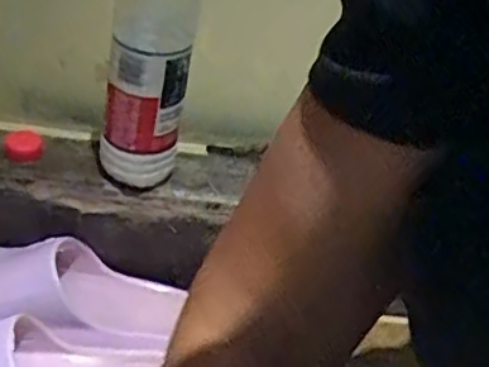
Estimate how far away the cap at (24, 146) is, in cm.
61.5
